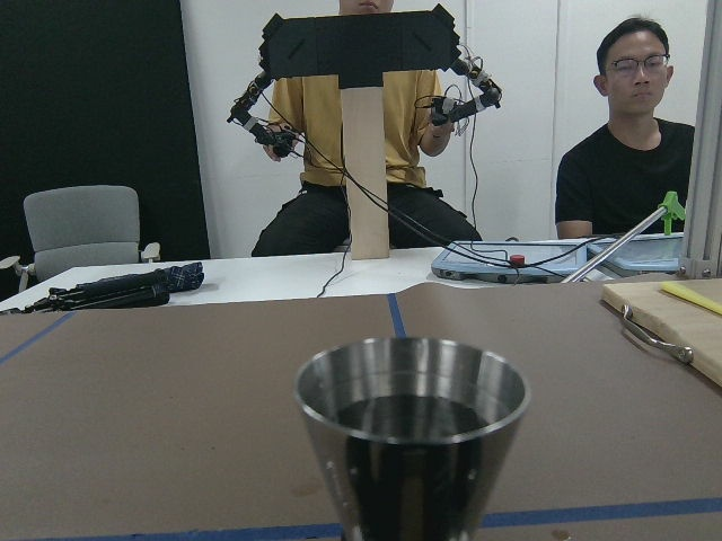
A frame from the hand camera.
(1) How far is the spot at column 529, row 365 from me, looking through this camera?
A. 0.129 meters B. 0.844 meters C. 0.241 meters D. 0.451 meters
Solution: D. 0.451 meters
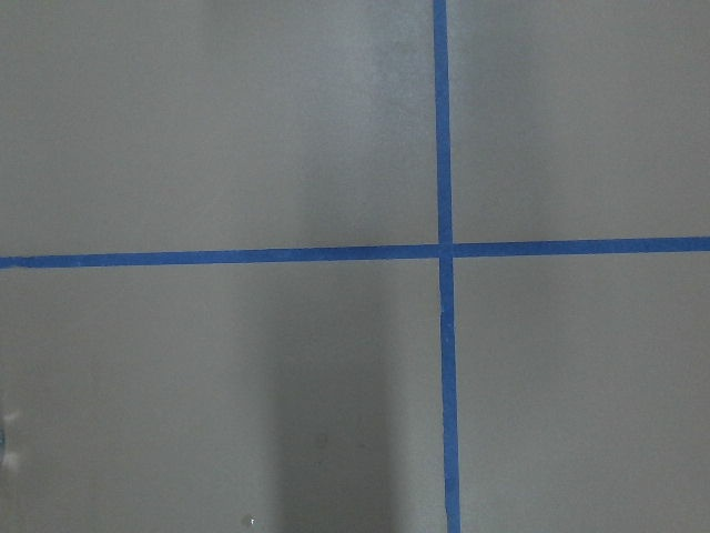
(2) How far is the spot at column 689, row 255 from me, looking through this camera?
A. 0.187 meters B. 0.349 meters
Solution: B. 0.349 meters
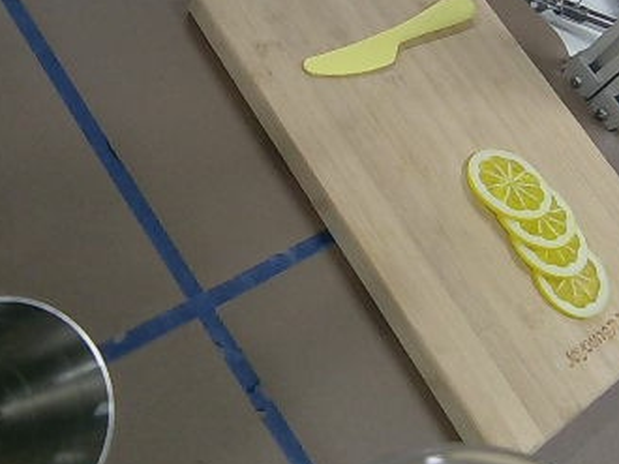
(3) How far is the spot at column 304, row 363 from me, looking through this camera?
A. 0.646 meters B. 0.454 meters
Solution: B. 0.454 meters
